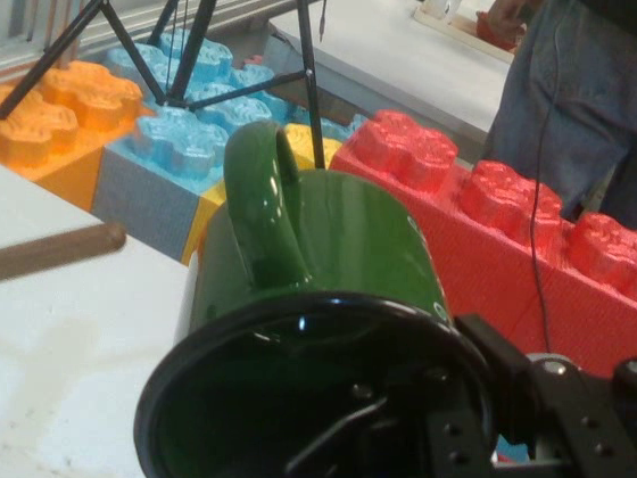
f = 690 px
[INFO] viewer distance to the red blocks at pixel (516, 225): 840 millimetres
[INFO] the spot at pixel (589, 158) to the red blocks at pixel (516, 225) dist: 386 millimetres
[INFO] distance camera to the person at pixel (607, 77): 1054 millimetres
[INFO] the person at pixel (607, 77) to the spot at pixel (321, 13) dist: 688 millimetres
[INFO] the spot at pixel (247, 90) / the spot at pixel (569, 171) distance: 555 millimetres
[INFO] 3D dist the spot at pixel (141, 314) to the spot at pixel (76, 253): 421 millimetres
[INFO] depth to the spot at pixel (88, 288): 602 millimetres
